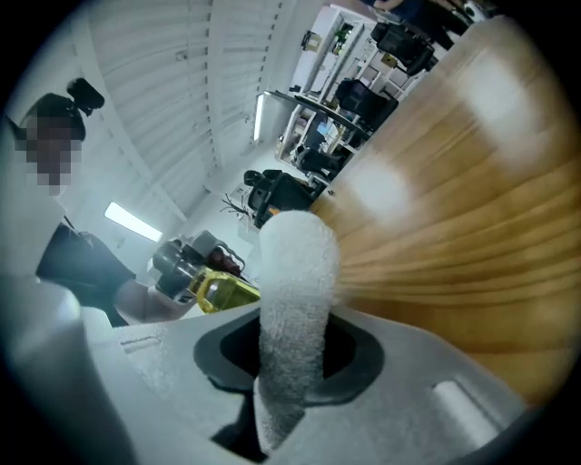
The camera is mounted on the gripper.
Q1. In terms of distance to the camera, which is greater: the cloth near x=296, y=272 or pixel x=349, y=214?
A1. pixel x=349, y=214

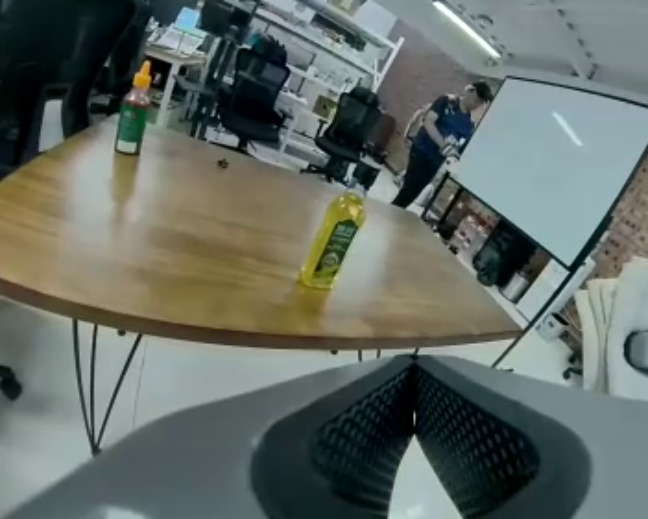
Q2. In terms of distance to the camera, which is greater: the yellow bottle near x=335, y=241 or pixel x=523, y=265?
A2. pixel x=523, y=265

